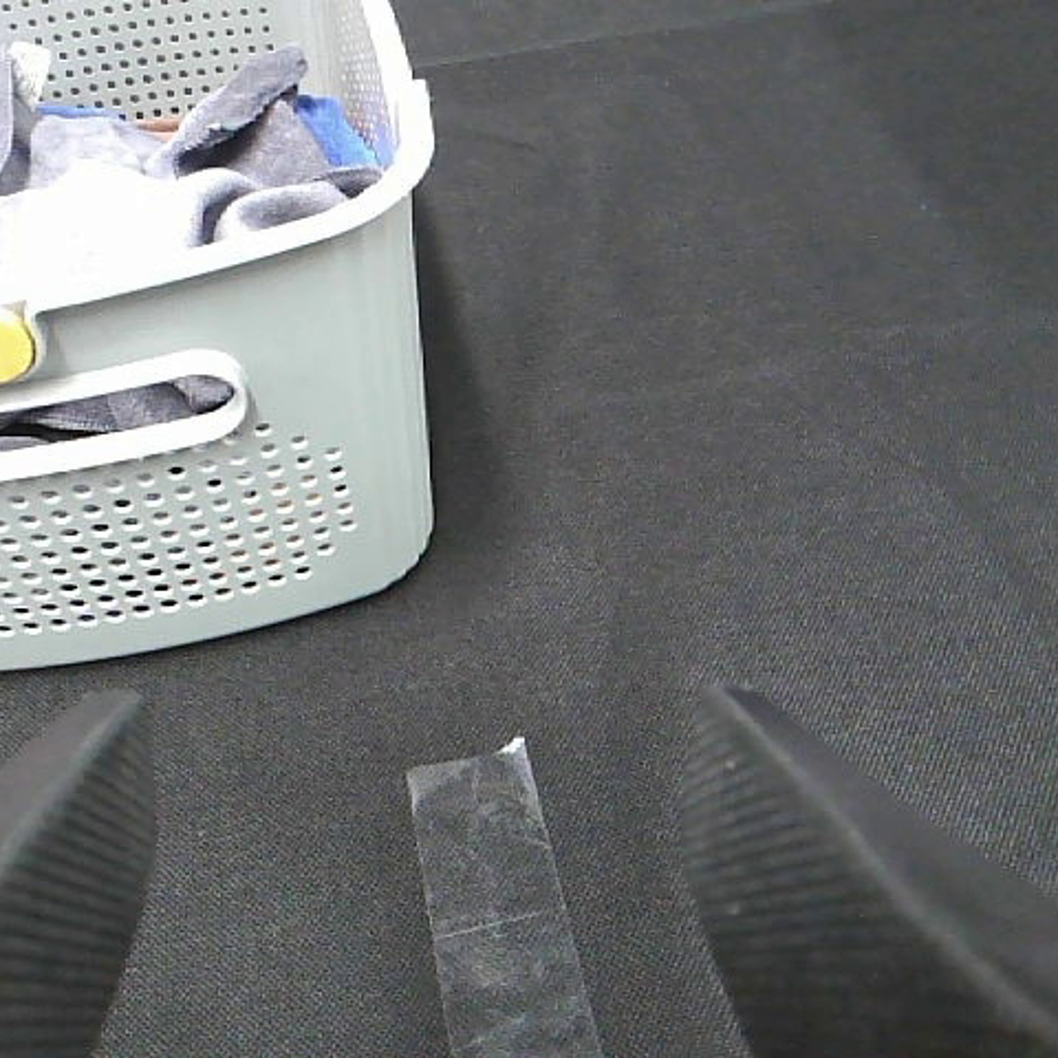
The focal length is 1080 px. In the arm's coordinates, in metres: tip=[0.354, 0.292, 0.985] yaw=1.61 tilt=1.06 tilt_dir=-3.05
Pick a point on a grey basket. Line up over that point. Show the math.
Grey basket: at (157, 554)
Spot straight below the gripper: below the image
Offset right in the image ≈ -0.102 m
Offset up in the image ≈ 0.170 m
Image right, in the arm's axes = (cos(yaw), sin(yaw)) = (cos(1.61), sin(1.61)) = (-0.039, 0.999)
Image up, in the arm's axes = (-sin(yaw), cos(yaw)) = (-0.999, -0.039)
Move = offset right × image right + offset up × image up = -0.102 × (-0.039, 0.999) + 0.170 × (-0.999, -0.039) = (-0.166, -0.109) m
Target = tip + move = (0.354, 0.292) + (-0.166, -0.109) = (0.188, 0.183) m
Distance to move = √((-0.166)² + (-0.109)²) = 0.199 m
Already lined up (within 0.02 m)? 0.199 ≥ 0.02, so no
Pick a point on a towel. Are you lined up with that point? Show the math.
Towel: at (100, 210)
Spot straight below the gripper: below the image
Offset right in the image ≈ -0.133 m
Offset up in the image ≈ 0.304 m
Image right, in the arm's axes = (cos(yaw), sin(yaw)) = (cos(1.61), sin(1.61)) = (-0.039, 0.999)
Image up, in the arm's axes = (-sin(yaw), cos(yaw)) = (-0.999, -0.039)
Move = offset right × image right + offset up × image up = -0.133 × (-0.039, 0.999) + 0.304 × (-0.999, -0.039) = (-0.299, -0.145) m
Target = tip + move = (0.354, 0.292) + (-0.299, -0.145) = (0.055, 0.147) m
Distance to move = √((-0.299)² + (-0.145)²) = 0.332 m
Lined up (within 0.02 m)? 0.332 ≥ 0.02, so no
